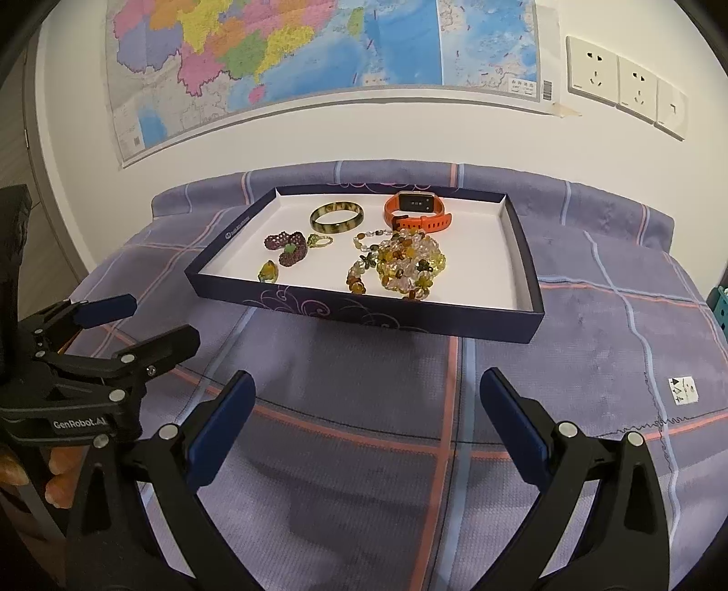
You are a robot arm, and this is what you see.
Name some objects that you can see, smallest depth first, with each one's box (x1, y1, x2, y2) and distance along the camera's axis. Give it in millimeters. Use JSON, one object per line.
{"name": "beaded bracelet", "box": [347, 228, 446, 300], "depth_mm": 215}
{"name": "purple beaded jewelry", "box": [264, 232, 308, 267], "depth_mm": 266}
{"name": "gold ring", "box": [307, 233, 333, 248], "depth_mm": 276}
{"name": "tortoiseshell bangle", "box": [310, 201, 364, 234], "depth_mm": 292}
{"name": "orange smartwatch", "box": [384, 191, 452, 233], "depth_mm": 308}

